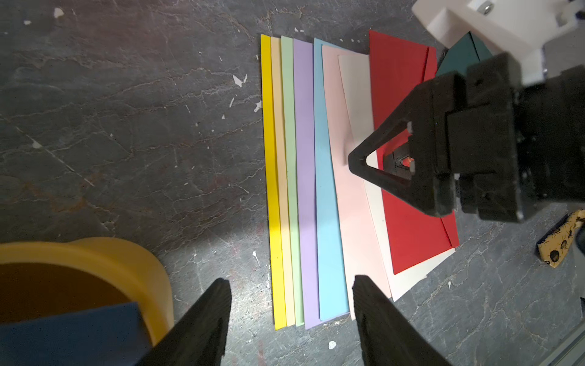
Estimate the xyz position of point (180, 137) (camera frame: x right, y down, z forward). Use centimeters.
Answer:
(-8.0, -2.5, 14.7)

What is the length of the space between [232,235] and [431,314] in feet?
0.751

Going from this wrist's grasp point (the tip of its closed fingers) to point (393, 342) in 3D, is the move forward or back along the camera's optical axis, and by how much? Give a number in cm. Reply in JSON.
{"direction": "back", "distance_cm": 3.3}

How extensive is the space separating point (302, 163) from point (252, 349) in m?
0.141

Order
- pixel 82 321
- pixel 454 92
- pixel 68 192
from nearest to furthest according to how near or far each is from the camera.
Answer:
pixel 82 321
pixel 454 92
pixel 68 192

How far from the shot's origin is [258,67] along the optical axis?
0.556 ft

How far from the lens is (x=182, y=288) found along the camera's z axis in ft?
0.466

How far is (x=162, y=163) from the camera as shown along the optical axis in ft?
0.468

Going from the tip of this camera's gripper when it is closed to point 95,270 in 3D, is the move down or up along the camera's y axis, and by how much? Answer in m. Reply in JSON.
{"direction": "up", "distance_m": 0.017}

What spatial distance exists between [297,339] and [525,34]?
0.225 metres

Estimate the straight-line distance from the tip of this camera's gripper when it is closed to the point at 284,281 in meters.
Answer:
0.078

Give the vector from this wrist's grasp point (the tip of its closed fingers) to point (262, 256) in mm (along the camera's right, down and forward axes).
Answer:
(-24, 10, 67)

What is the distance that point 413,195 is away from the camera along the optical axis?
0.362 feet

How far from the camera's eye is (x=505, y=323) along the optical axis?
264 mm

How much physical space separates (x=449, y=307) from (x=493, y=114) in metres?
0.243

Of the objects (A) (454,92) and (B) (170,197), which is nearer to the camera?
(A) (454,92)

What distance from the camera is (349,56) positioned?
0.657 ft

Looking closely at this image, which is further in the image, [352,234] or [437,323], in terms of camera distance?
[437,323]

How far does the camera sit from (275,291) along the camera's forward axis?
164 millimetres

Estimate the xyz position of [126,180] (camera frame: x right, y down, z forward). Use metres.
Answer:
(-0.109, 0.004, 0.135)

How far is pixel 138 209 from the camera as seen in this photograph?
0.136m

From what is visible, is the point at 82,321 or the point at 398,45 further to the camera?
the point at 398,45

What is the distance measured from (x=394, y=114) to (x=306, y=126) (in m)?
0.074

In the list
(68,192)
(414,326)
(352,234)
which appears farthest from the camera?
(414,326)

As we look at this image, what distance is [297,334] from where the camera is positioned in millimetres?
169

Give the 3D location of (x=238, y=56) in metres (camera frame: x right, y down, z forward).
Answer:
(-0.043, -0.089, 0.164)
